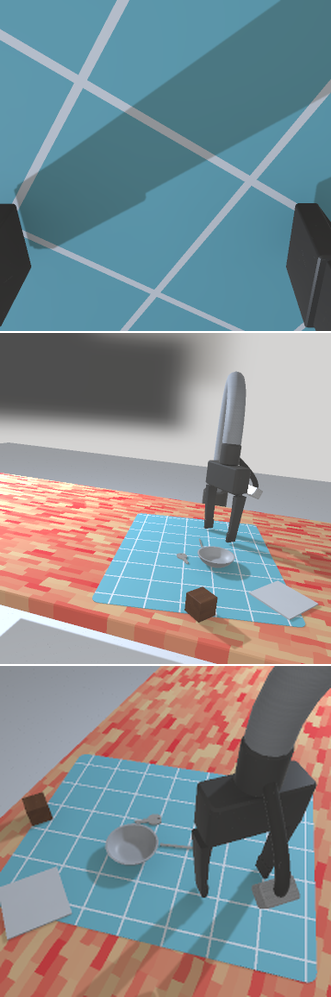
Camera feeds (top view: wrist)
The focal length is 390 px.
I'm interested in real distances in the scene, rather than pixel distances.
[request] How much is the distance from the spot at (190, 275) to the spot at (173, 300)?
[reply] ~0.014 metres
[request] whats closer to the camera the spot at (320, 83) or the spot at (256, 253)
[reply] The spot at (320, 83)
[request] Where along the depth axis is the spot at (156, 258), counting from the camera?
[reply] ~0.132 metres
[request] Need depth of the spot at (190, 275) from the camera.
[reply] ~0.135 metres
